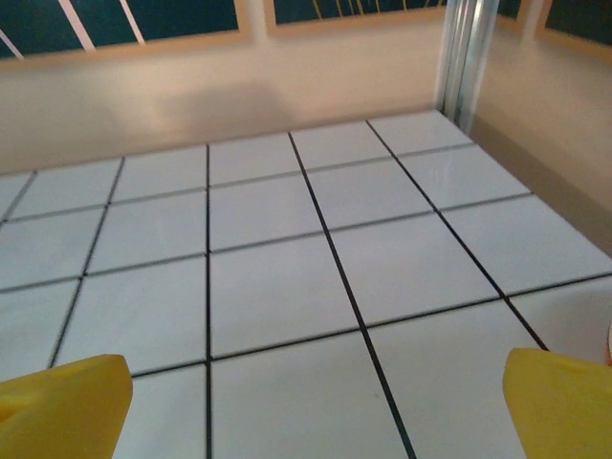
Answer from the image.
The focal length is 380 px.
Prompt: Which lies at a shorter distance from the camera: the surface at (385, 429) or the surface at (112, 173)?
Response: The surface at (385, 429)

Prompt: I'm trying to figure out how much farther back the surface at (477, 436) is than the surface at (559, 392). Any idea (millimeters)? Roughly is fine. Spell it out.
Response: One hundred seventeen millimetres

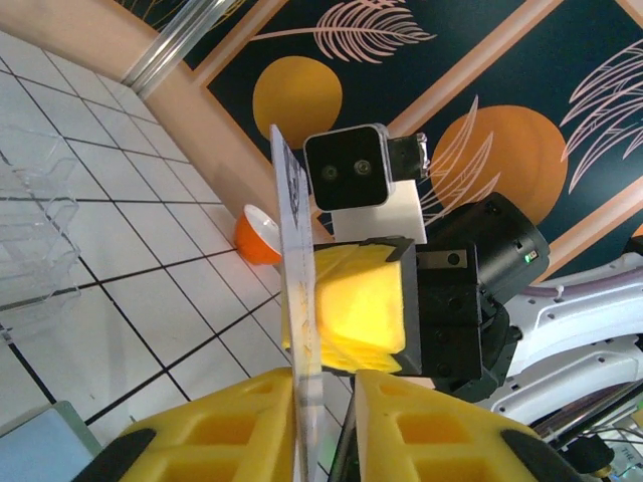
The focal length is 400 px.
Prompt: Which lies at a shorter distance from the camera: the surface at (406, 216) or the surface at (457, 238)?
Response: The surface at (406, 216)

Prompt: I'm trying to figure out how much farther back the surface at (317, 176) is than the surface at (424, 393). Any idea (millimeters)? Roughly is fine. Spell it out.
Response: One hundred thirty-seven millimetres

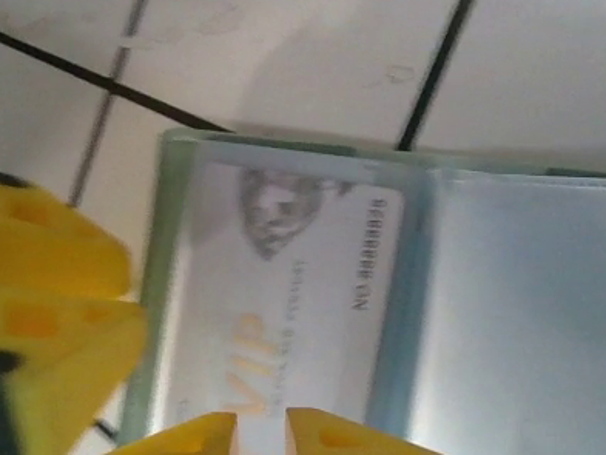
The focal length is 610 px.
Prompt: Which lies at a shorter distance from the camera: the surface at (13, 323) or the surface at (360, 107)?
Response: The surface at (13, 323)

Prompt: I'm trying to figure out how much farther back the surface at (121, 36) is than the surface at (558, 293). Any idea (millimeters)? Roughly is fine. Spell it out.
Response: Sixty-five millimetres

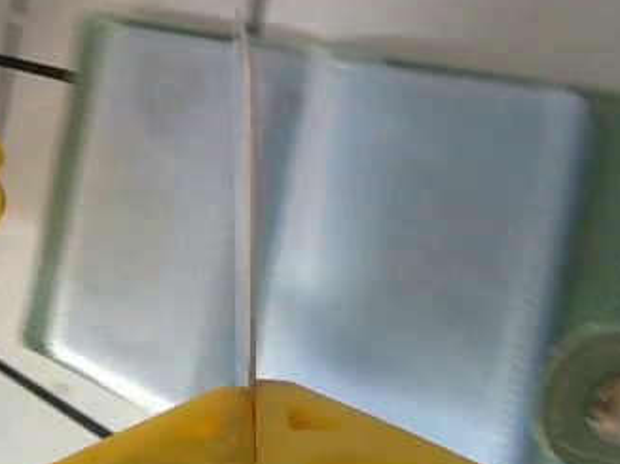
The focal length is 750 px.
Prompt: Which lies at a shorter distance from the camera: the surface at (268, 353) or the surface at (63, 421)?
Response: The surface at (268, 353)

